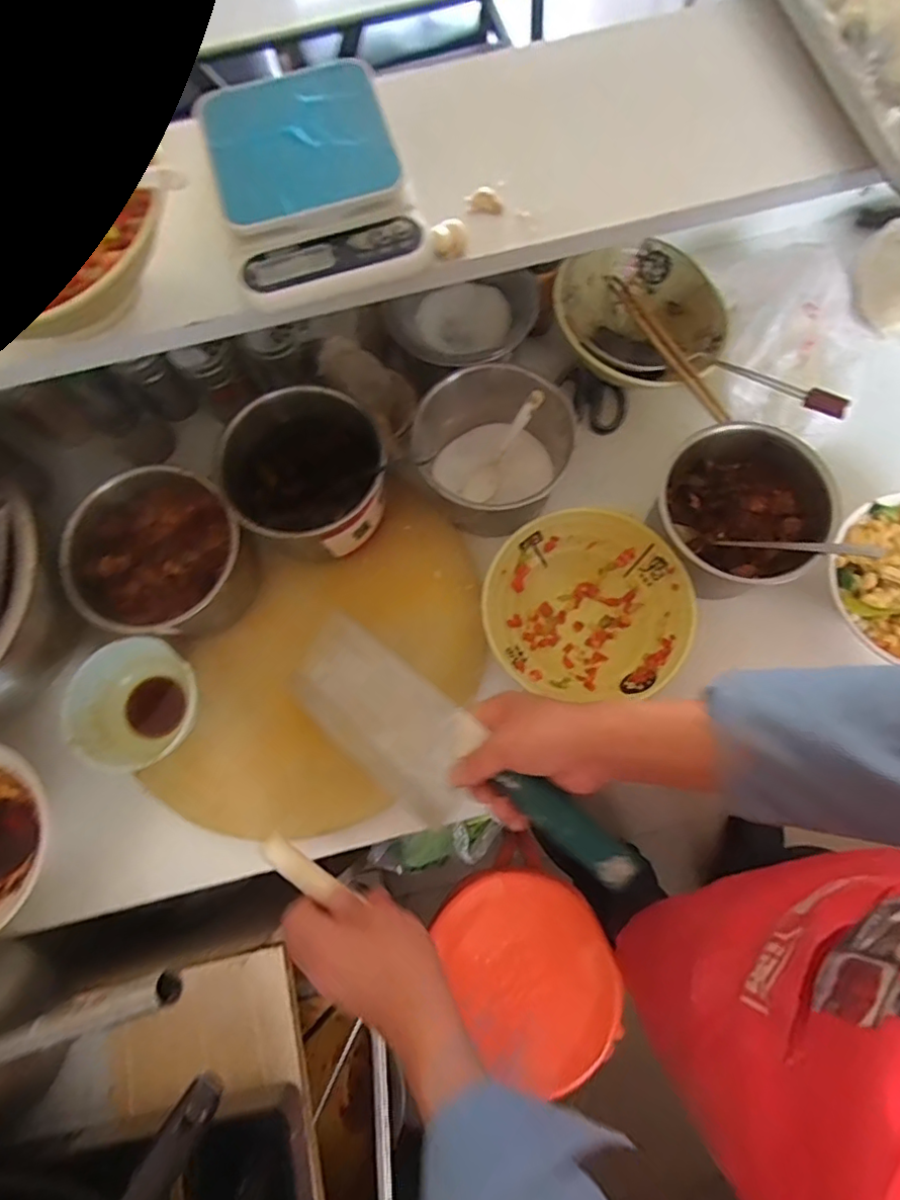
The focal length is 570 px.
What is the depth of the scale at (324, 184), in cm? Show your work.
Opposite edges: (280, 76), (341, 292)
True size ≈ 16.5 cm
Size in pixels = sqrt((341 - 280)^2 + (292 - 76)^2) = 224 px
Distance from the camera = focal length * true size / size in pixels = 570 * 16.5 / 224 = 42.0 cm
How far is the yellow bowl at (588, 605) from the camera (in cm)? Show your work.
Opposite edges: (481, 606), (697, 606)
True size ≈ 21.5 cm
Size in pixels = 697 - 481 = 216 px
Distance from the camera = focal length * true size / size in pixels = 570 * 21.5 / 216 = 56.7 cm
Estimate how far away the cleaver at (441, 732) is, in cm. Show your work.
Opposite edges: (316, 636), (616, 889)
True size ≈ 33.1 cm
Size in pixels = sqrt((616 - 316)^2 + (889 - 636)^2) = 392 px
Distance from the camera = focal length * true size / size in pixels = 570 * 33.1 / 392 = 48.1 cm
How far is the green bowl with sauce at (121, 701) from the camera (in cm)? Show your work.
Opposite edges: (61, 704), (197, 704)
True size ≈ 13.0 cm
Size in pixels = 197 - 61 = 136 px
Distance from the camera = focal length * true size / size in pixels = 570 * 13.0 / 136 = 54.5 cm
